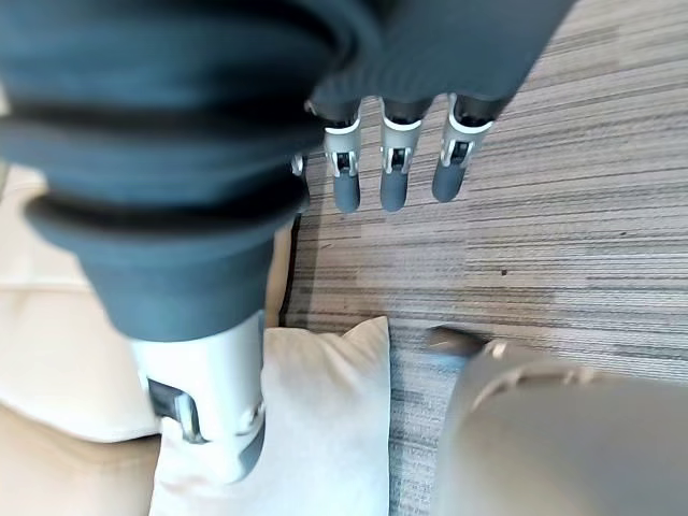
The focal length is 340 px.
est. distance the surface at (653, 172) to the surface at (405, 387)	523 mm
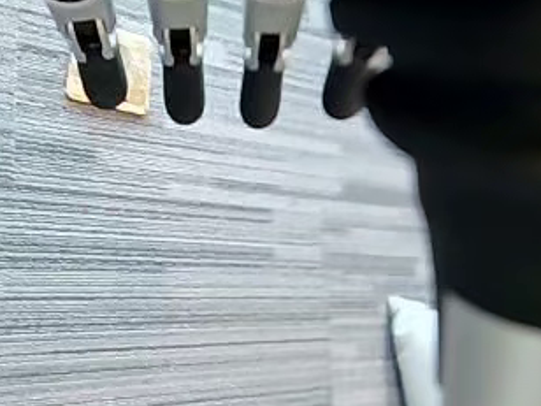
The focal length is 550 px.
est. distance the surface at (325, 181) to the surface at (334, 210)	44 mm
